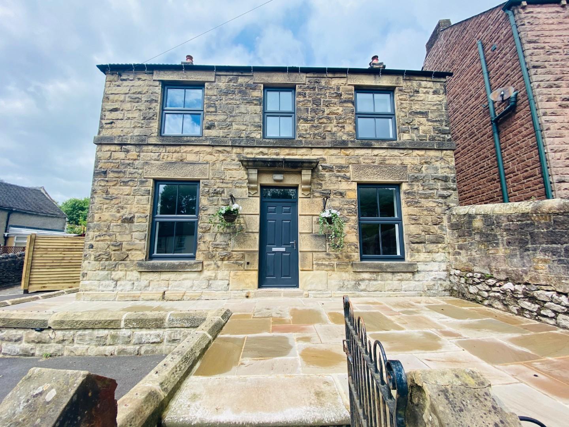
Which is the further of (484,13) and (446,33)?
(446,33)

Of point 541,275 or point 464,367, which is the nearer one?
point 464,367

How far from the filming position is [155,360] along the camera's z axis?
343cm

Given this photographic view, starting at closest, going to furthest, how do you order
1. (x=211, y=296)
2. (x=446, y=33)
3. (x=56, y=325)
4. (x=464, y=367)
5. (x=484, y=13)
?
(x=464, y=367), (x=56, y=325), (x=211, y=296), (x=484, y=13), (x=446, y=33)

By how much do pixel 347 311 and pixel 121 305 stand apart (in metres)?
4.76

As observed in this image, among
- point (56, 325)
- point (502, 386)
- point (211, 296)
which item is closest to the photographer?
point (502, 386)

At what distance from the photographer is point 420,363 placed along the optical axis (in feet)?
7.42

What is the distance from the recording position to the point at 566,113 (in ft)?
17.3

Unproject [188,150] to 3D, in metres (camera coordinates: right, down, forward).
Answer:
(-2.25, -1.48, 5.61)

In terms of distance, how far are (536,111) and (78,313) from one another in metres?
9.70

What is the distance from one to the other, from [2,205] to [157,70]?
20802 mm

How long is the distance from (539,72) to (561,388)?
6902 mm

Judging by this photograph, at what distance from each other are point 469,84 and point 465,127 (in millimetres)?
1291

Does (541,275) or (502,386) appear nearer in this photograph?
(502,386)

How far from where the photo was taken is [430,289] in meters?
5.29

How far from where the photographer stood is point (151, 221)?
5.42 metres

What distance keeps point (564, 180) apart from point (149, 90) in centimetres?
954

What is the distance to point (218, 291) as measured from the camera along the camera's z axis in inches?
201

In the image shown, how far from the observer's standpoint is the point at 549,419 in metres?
1.54

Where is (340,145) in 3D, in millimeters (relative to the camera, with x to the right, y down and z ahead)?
(1325, -1615, 5656)

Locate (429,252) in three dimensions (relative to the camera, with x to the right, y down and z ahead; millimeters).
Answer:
(3286, 890, 5402)

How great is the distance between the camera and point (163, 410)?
5.45ft

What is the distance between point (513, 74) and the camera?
5922 millimetres
